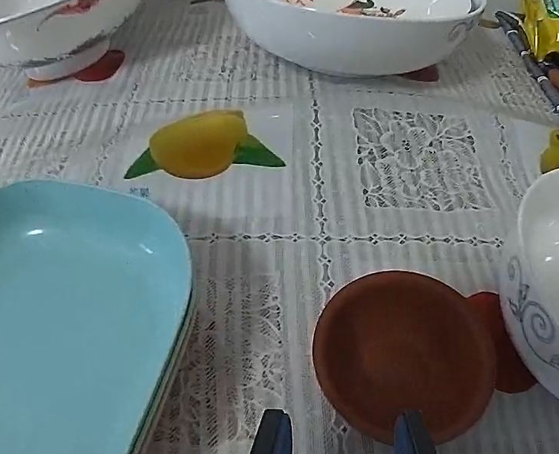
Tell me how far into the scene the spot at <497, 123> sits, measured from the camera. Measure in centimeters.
The depth is 29.1 cm.
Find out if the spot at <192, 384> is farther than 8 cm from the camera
Yep
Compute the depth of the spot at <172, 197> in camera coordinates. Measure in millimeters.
About 248 mm from the camera.
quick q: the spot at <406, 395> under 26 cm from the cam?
Yep
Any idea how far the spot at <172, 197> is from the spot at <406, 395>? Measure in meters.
About 0.156 m.
